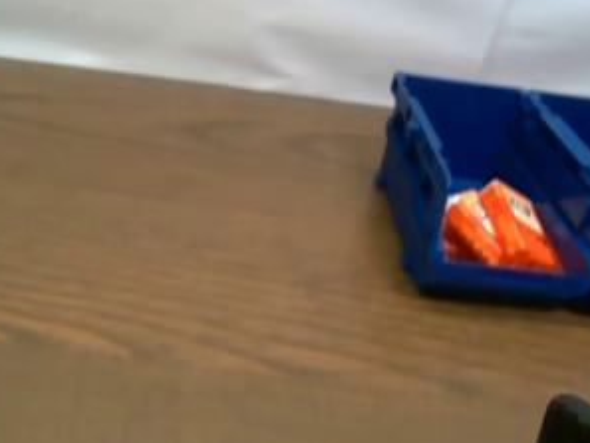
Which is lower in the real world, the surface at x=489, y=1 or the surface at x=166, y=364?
surface at x=166, y=364
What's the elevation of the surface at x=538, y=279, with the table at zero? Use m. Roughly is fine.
0.03
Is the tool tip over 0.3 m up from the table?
no
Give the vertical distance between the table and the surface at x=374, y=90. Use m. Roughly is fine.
0.02
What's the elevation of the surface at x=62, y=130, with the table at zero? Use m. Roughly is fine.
0.00
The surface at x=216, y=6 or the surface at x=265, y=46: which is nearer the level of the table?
surface at x=265, y=46
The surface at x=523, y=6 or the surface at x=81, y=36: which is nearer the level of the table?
surface at x=81, y=36
